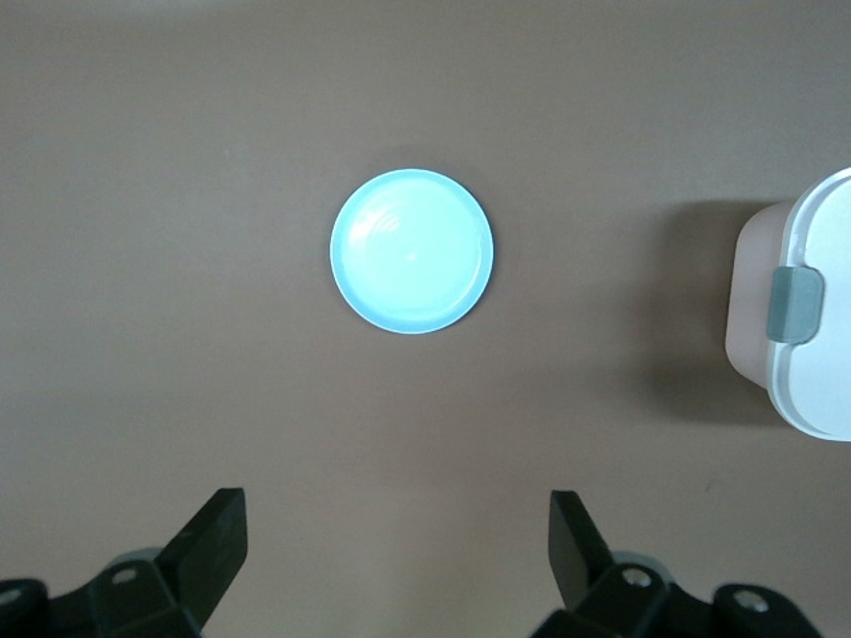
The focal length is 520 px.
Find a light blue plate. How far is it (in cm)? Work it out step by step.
Position in the image: (412, 239)
Edge pixels: (412, 169), (412, 332)
Span in pixels = 332 - 169 = 163 px
True span ≈ 18.5 cm
Depth = focal length × true span / span in pixels = 520 × 18.5 / 163 = 59.0 cm
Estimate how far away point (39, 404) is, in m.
0.657
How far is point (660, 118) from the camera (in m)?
0.564
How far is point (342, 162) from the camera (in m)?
0.593
